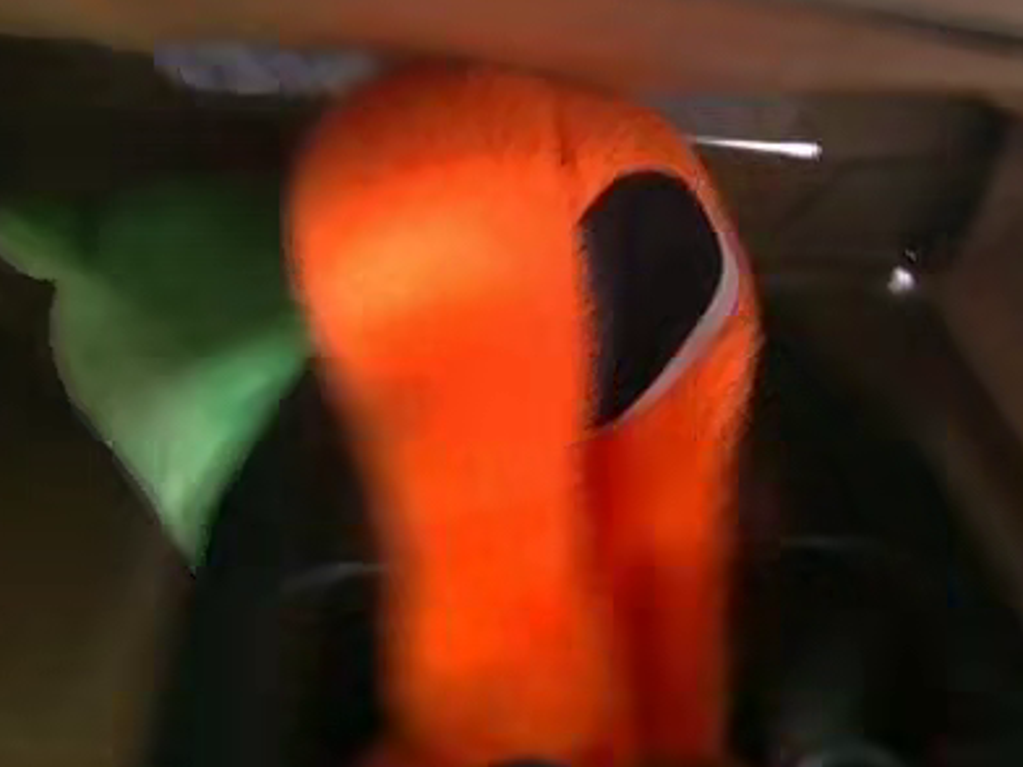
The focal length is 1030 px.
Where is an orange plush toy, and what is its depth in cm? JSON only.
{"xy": [525, 285], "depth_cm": 6.5}
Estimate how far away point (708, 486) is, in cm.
6.5
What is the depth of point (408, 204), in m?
0.067
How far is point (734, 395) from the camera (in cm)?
6.9
